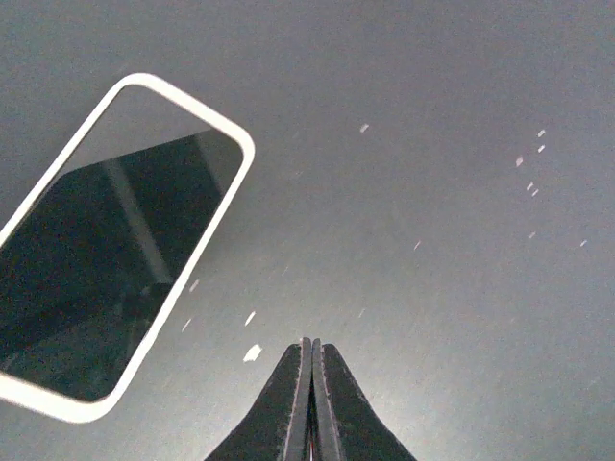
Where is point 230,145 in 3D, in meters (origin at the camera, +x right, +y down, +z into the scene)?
(-0.042, -0.047, 0.202)

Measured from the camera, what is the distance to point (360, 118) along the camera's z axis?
243 millimetres

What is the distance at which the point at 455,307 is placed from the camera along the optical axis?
0.244m

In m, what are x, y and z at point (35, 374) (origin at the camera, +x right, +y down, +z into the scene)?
(-0.113, 0.058, 0.155)

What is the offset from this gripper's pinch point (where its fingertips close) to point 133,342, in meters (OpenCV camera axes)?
(-0.080, 0.016, 0.073)

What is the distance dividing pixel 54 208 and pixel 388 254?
177 mm

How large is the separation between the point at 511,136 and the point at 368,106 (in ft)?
0.419

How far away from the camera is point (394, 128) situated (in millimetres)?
252

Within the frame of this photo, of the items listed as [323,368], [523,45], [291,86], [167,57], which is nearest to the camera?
[323,368]

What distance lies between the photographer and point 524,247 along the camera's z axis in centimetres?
27.6

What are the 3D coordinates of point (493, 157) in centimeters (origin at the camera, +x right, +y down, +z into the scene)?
(13.8, -5.7, 28.1)

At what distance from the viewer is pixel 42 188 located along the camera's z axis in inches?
6.59

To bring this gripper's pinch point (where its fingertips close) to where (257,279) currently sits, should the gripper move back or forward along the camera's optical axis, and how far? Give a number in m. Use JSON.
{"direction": "forward", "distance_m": 0.105}

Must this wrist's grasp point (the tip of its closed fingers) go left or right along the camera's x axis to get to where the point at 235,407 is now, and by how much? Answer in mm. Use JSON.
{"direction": "left", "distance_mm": 37}

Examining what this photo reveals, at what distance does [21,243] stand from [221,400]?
0.374ft

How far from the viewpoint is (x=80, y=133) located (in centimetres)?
17.7

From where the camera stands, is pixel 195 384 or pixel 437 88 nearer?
pixel 195 384

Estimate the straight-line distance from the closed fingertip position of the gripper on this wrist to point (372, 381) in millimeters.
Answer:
134

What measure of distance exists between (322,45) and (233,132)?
9.3 centimetres

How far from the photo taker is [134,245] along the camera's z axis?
0.578 ft

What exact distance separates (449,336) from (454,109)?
6.38 inches

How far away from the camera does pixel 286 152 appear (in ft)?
0.723

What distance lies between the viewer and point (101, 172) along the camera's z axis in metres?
0.178

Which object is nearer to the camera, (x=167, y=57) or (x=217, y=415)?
(x=217, y=415)

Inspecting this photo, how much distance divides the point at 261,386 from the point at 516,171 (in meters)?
0.242

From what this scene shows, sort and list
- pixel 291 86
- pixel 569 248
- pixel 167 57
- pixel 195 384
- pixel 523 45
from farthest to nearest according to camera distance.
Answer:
pixel 523 45
pixel 569 248
pixel 291 86
pixel 167 57
pixel 195 384

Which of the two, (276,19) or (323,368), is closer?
(323,368)
